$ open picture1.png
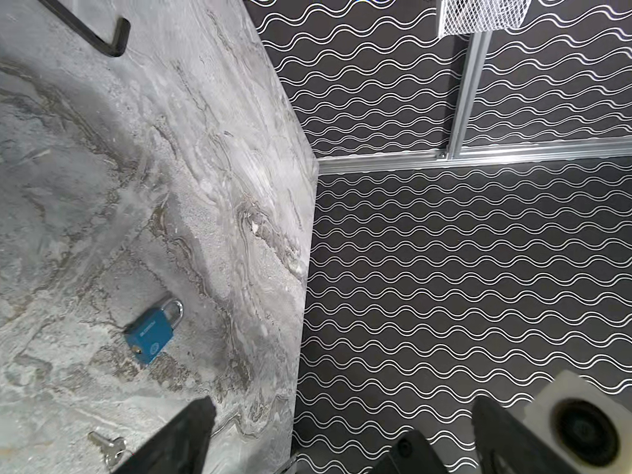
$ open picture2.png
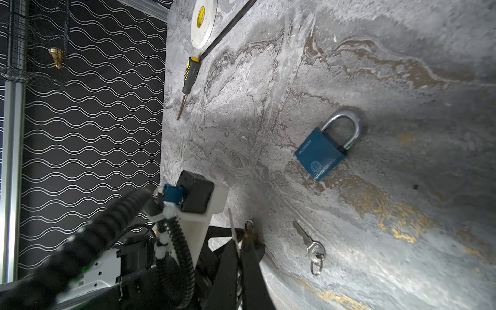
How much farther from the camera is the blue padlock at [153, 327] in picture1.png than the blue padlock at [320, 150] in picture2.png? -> 0.115 meters
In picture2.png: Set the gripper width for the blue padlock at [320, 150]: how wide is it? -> 0.036 meters
